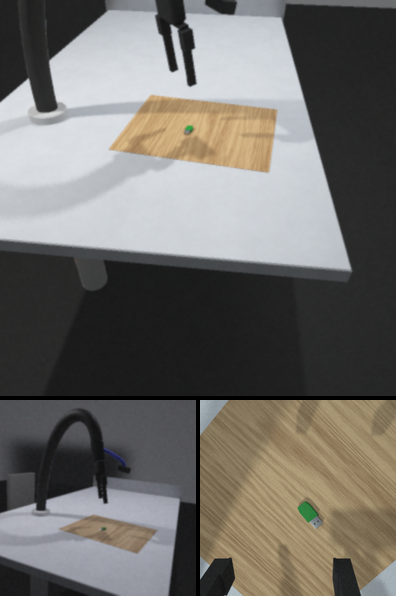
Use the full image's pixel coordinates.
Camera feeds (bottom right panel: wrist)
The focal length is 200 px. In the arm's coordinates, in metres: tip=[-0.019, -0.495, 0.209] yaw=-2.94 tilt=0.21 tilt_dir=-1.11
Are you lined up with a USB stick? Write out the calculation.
USB stick: pixel (310, 514)
Spot straight below the gripper: (301, 519)
Gap right in the image ≈ 0.011 m
Gap up in the image ≈ 0.008 m
Image right, in the arm's axes = (cos(yaw), sin(yaw)) = (cos(-2.94), sin(-2.94)) = (-0.980, -0.200)
Image up, in the arm's axes = (-sin(yaw), cos(yaw)) = (0.200, -0.980)
Move = gap right × image right + gap up × image up = 0.011 × (-0.980, -0.200) + 0.008 × (0.200, -0.980) = (-0.009, -0.010) m
New position = tip + move = (-0.019, -0.495) + (-0.009, -0.010) = (-0.028, -0.505) m
Distance to move = √((-0.009)² + (-0.010)²) = 0.013 m
Lined up (within 0.02 m)? 0.013 < 0.02, so yes
